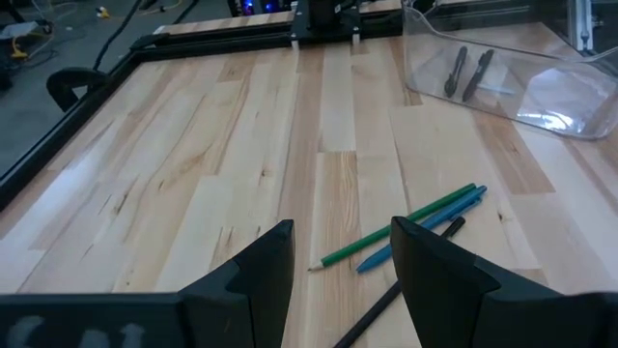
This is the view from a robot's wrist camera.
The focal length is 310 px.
After flipping this image so top swaps with bottom, is the teal-blue pen at (x=463, y=203) on the left or right?
right
If a wipe transition reveals the image starting from the right edge, is the gripper revealed after or before the teal-blue pen at (x=463, y=203)?
after
